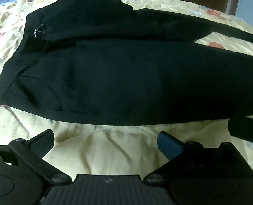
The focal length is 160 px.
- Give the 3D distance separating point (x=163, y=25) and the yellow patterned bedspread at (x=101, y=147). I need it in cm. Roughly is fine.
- roughly 33cm
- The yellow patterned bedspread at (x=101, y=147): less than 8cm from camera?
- no
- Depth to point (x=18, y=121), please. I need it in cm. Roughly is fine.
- roughly 17cm
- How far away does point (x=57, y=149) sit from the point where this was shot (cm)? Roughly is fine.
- roughly 15cm
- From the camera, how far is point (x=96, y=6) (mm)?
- roughly 307mm
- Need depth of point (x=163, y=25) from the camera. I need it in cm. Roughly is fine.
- roughly 36cm
